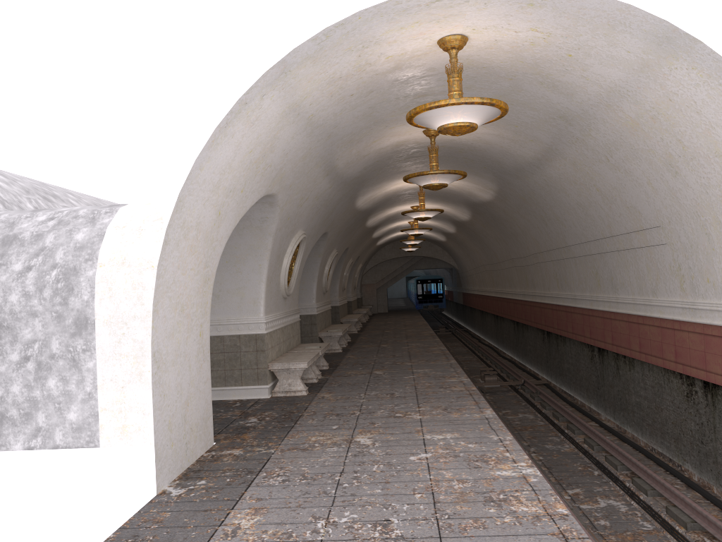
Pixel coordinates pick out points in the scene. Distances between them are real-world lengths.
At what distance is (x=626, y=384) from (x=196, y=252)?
7.55 m

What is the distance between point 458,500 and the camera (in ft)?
15.2

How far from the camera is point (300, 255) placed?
455 inches

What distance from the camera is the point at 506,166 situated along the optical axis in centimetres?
1147

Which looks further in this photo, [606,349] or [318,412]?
[606,349]

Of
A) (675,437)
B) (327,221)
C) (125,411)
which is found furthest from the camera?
(327,221)

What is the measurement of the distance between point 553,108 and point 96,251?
571cm

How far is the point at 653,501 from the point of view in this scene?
7.17 metres

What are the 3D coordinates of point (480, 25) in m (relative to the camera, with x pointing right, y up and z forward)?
(1.13, 2.31, 5.89)

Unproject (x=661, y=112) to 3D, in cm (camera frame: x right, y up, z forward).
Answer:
(300, 158, 626)

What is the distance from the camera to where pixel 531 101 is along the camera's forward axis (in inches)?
307

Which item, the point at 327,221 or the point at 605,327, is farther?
the point at 327,221

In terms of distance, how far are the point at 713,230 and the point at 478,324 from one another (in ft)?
74.2

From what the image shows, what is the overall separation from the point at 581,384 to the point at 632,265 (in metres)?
4.33

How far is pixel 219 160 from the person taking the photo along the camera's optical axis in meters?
5.64

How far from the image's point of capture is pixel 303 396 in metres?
9.37

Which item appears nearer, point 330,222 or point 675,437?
point 675,437

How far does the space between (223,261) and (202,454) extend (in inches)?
146

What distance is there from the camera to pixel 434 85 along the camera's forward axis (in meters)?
7.62

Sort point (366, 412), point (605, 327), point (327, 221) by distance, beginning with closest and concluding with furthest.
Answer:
point (366, 412) → point (605, 327) → point (327, 221)

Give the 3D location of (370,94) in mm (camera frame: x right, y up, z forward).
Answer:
(111, 2067, 7318)

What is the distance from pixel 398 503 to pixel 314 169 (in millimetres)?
5459

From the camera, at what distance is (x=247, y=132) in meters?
5.80
